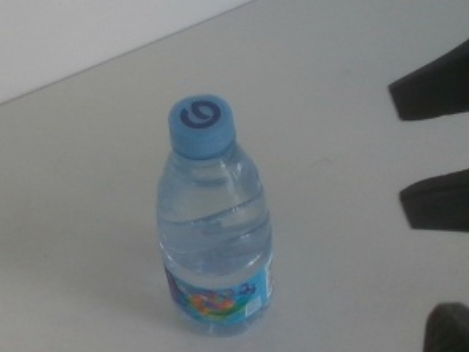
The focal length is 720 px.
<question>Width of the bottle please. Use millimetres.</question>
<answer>~59 mm.</answer>
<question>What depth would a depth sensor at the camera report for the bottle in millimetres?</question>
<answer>~366 mm.</answer>
